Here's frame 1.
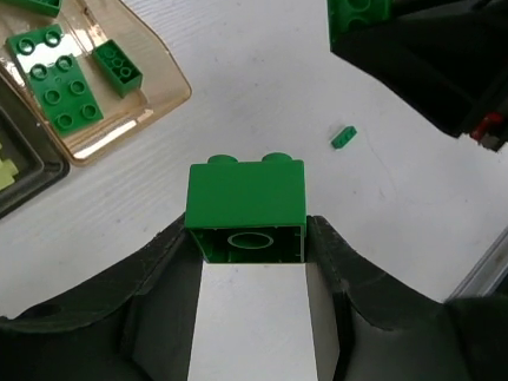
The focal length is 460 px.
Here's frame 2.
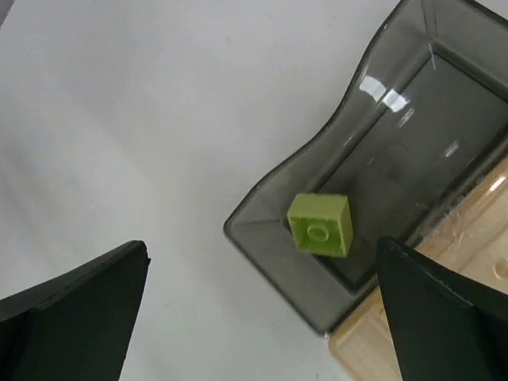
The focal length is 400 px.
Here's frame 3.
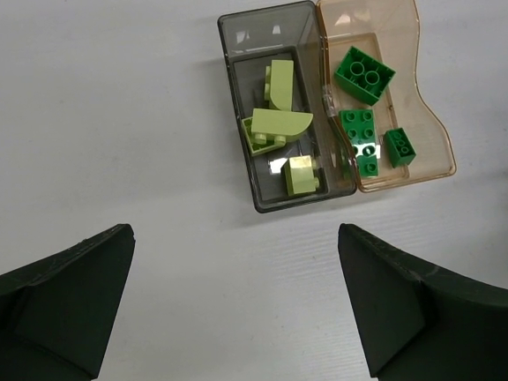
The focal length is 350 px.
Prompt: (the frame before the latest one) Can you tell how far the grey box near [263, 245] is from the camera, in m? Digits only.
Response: 0.22

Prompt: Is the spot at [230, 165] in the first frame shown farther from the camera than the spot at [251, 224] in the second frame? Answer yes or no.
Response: No.

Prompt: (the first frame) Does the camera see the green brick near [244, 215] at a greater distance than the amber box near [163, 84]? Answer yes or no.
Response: No.

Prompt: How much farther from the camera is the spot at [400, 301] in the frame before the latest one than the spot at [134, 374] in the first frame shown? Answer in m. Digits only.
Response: 0.04

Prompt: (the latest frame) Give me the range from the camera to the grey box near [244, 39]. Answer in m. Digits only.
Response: 0.30

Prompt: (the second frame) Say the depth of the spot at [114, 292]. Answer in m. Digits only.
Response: 0.12

